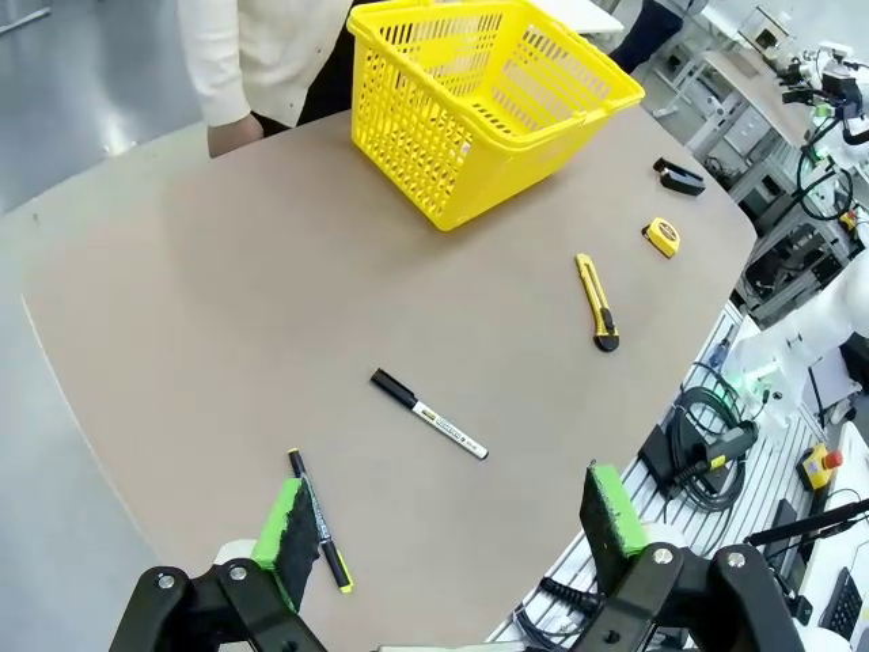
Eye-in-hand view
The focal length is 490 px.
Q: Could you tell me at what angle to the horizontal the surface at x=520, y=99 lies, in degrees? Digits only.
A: 82
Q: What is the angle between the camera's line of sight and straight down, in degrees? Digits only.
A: 34
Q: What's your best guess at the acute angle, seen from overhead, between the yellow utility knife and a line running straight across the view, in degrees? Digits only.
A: 86
